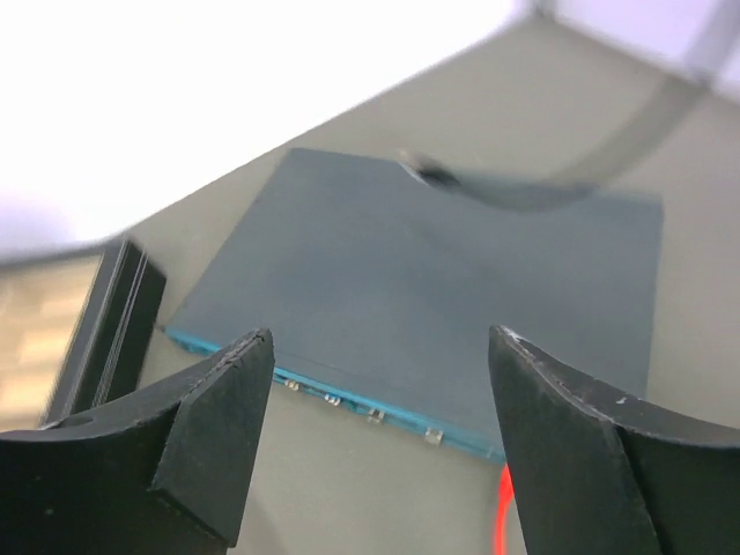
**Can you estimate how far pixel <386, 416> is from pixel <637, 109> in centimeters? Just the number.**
53.1

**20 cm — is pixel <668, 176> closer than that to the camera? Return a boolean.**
false

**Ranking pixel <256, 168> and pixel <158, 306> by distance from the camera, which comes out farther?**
pixel <256, 168>

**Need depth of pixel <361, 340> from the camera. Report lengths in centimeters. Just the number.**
42.0

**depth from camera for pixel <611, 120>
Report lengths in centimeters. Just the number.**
59.8

